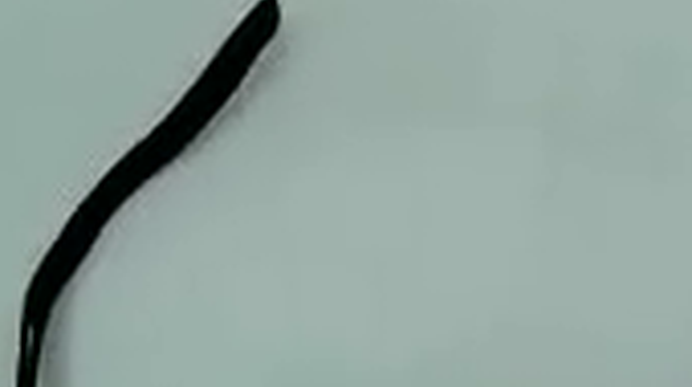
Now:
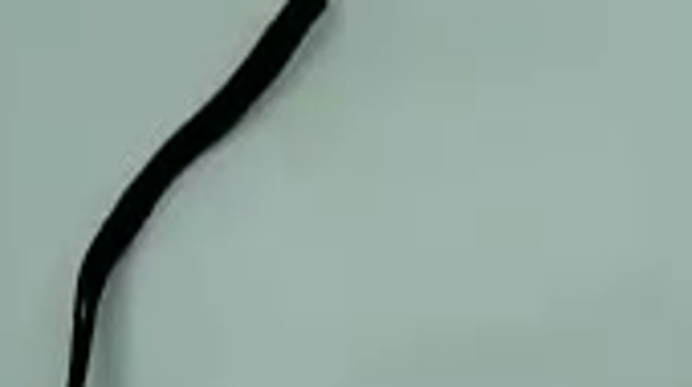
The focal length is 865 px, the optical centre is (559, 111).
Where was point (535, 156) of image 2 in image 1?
[492, 183]
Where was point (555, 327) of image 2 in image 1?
[515, 353]
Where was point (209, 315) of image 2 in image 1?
[161, 339]
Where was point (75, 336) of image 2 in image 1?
[21, 362]
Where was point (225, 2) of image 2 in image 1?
[178, 20]
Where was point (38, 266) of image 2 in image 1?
out of view
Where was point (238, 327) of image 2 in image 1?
[191, 352]
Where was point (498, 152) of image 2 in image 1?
[455, 179]
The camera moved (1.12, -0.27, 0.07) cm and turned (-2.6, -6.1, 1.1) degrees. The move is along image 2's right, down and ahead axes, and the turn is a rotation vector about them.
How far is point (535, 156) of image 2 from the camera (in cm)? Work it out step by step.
Match in image 1: (492, 183)
Lens distortion: small
With the camera's turn undone = (492, 183) rotated by (2.6, 6.1, -1.1) degrees = (585, 144)
Shift in x = 585 - 535 = 50 px
Pixels from centre = 585 - 559 = 26 px
Depth = (focal length · move right - pixels from centre · move ahead) / shift = (865 · 1.12 - 26 · 0.07) / 50 = (968.8 - 1.82) / 50 = 966.98 / 50 = 19.3 cm
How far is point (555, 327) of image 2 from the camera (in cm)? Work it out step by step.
Match in image 1: (515, 353)
Lens distortion: too large to triangulate
Estimated depth ≈ 17.9 cm
